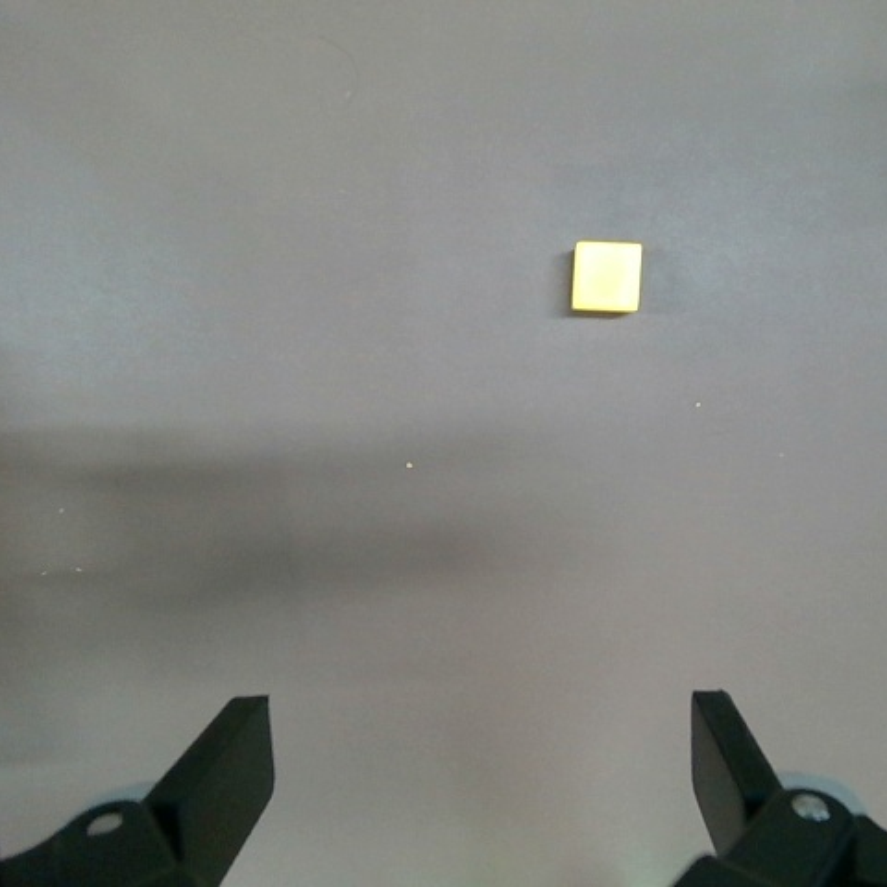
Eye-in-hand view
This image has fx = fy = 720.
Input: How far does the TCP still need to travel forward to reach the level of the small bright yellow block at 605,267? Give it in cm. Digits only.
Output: 38.9
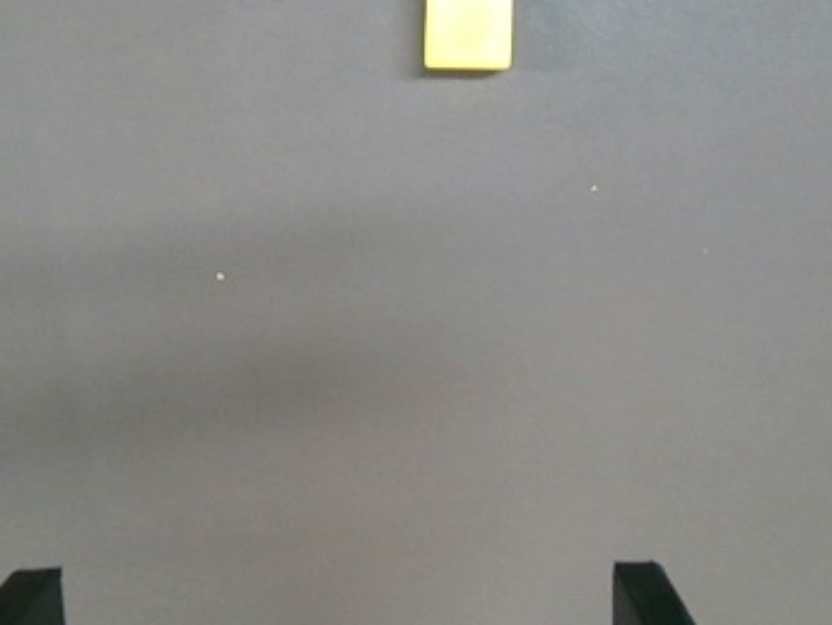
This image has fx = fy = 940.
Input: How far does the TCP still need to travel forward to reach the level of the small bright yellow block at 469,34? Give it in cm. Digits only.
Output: 38.9
